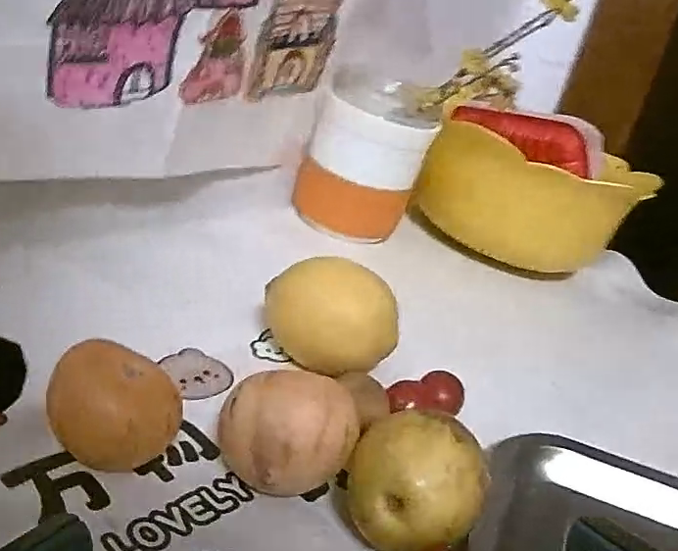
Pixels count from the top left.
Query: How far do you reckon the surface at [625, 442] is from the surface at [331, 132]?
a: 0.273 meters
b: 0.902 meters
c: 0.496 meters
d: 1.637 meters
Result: a
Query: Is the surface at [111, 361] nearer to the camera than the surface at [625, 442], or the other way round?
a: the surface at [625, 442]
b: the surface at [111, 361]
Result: b
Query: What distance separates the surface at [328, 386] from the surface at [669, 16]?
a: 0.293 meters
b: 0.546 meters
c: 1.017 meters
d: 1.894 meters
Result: b
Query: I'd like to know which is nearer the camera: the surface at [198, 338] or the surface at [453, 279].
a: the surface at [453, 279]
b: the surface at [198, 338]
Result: b
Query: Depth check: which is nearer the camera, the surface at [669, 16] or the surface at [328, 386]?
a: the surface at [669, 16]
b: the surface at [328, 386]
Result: b
